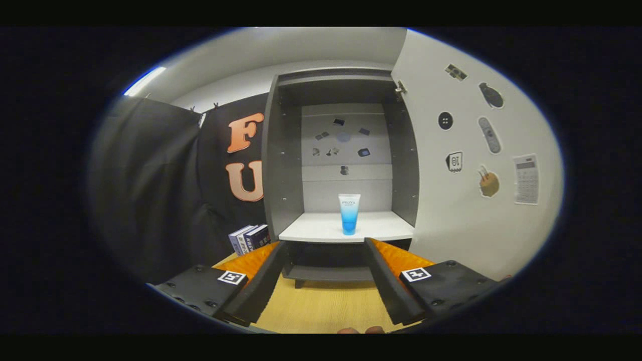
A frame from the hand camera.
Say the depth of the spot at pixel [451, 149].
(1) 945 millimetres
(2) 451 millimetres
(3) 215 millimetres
3
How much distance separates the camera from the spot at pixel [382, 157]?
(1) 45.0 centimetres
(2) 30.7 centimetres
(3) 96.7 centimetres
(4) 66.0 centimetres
4
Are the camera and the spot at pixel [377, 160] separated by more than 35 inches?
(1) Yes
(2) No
2
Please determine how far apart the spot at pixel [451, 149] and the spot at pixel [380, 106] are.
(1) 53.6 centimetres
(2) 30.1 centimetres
1
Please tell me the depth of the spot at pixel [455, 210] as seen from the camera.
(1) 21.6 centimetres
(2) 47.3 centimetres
1
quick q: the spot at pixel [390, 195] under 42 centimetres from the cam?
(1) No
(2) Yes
1
